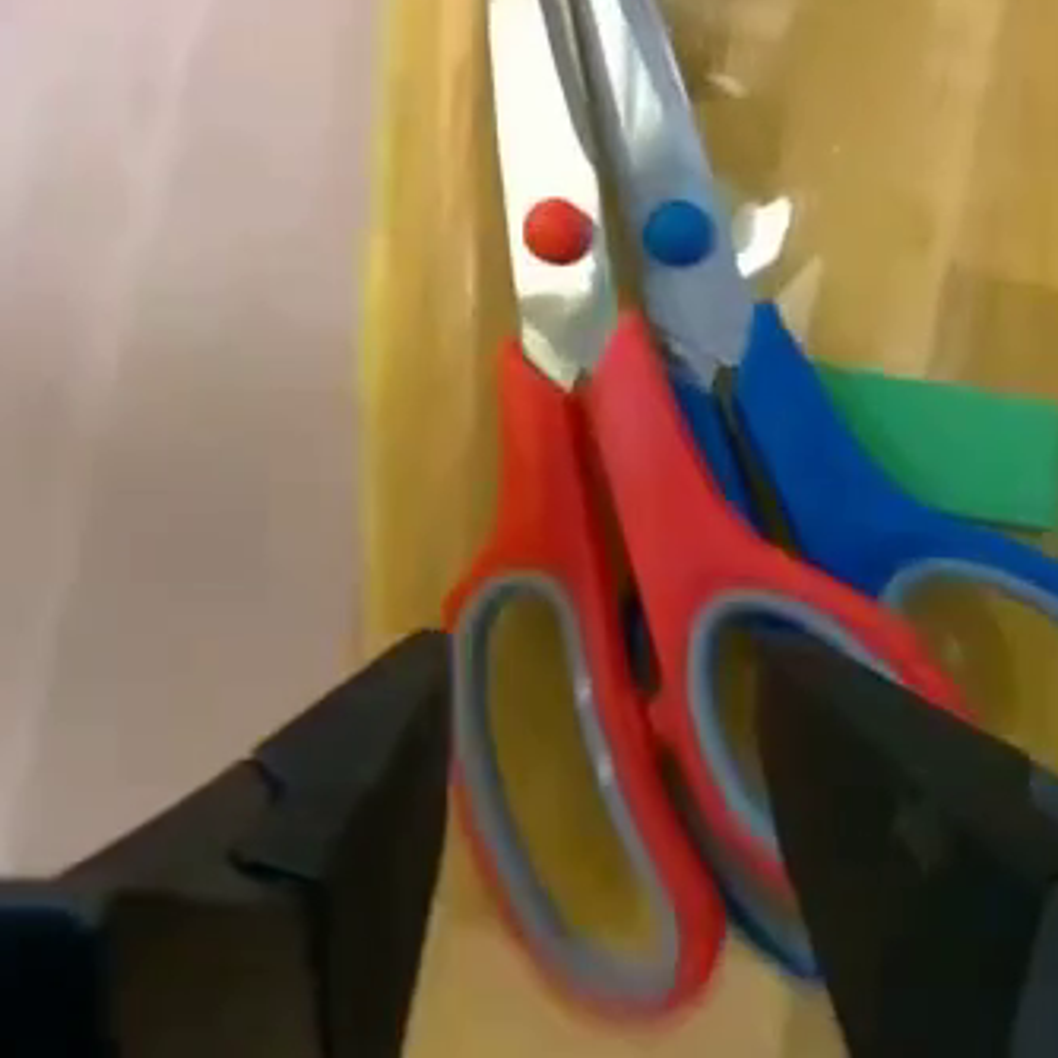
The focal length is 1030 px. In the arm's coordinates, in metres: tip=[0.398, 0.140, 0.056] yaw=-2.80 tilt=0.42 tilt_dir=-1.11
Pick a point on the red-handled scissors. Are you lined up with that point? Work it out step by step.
Red-handled scissors: at (587, 559)
Going straight down, the gripper lands at: (619, 666)
Offset right in the image ≈ -0.004 m
Offset up in the image ≈ 0.013 m
Image right, in the arm's axes = (cos(yaw), sin(yaw)) = (cos(-2.80), sin(-2.80)) = (-0.942, -0.335)
Image up, in the arm's axes = (-sin(yaw), cos(yaw)) = (0.335, -0.942)
Move = offset right × image right + offset up × image up = -0.004 × (-0.942, -0.335) + 0.013 × (0.335, -0.942) = (0.008, -0.011) m
Goal = tip + move = (0.398, 0.140) + (0.008, -0.011) = (0.406, 0.129) m
Distance to move = √(0.008² + (-0.011)²) = 0.014 m
Lined up (within 0.02 m)? 0.014 < 0.02, so yes
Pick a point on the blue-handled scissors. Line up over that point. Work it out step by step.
Blue-handled scissors: at (841, 479)
Going straight down, the gripper lands at: (619, 666)
Offset right in the image ≈ 0.030 m
Offset up in the image ≈ 0.023 m
Image right, in the arm's axes = (cos(yaw), sin(yaw)) = (cos(-2.80), sin(-2.80)) = (-0.942, -0.335)
Image up, in the arm's axes = (-sin(yaw), cos(yaw)) = (0.335, -0.942)
Move = offset right × image right + offset up × image up = 0.030 × (-0.942, -0.335) + 0.023 × (0.335, -0.942) = (-0.021, -0.032) m
Goal = tip + move = (0.398, 0.140) + (-0.021, -0.032) = (0.377, 0.108) m
Distance to move = √((-0.021)² + (-0.032)²) = 0.038 m
Lined up already (within 0.02 m)? 0.038 ≥ 0.02, so no
